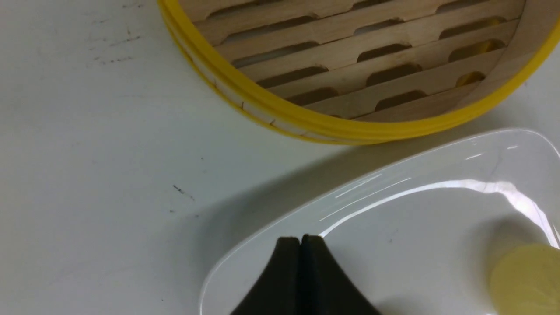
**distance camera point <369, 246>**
In camera coordinates, point <369, 246> has a depth of 23.8 cm.

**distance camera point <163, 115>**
In camera coordinates, point <163, 115> has a depth of 22.8 cm.

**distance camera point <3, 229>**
In camera coordinates, point <3, 229> has a depth of 21.6 cm.

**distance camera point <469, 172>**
In camera coordinates, point <469, 172> has a depth of 24.4 cm.

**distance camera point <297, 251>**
In camera coordinates, point <297, 251> has a depth of 10.4 cm.

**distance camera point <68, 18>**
In camera coordinates, point <68, 18> has a depth of 22.2 cm.

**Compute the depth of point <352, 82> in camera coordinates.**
The camera sees point <352, 82> at a depth of 21.2 cm.

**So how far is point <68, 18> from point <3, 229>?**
Point <3, 229> lies at a distance from point <68, 18> of about 12.1 cm.

